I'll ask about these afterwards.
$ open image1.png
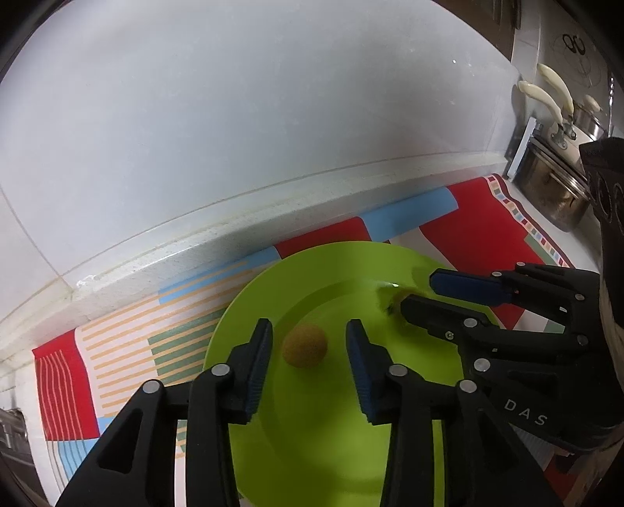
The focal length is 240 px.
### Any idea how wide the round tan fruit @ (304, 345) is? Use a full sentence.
Measured across, the round tan fruit @ (304, 345) comes to 2.8 cm.

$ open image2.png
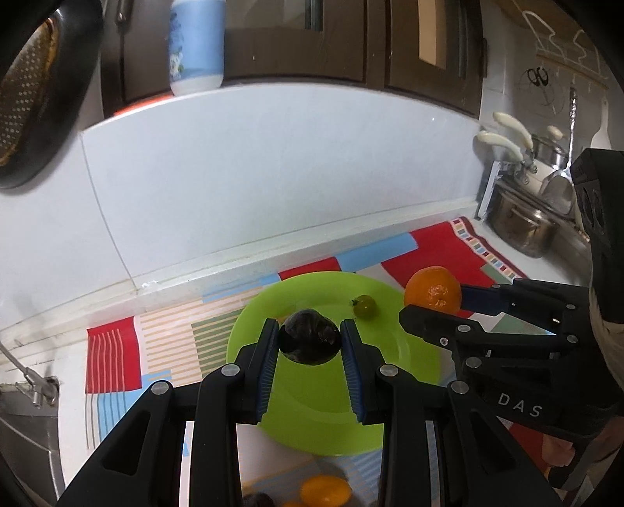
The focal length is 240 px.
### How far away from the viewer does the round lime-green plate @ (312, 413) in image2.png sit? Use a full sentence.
From where the picture was taken, the round lime-green plate @ (312, 413) in image2.png is about 18.3 cm away.

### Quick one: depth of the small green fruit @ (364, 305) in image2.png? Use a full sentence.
Looking through the camera, the small green fruit @ (364, 305) in image2.png is about 26.0 cm away.

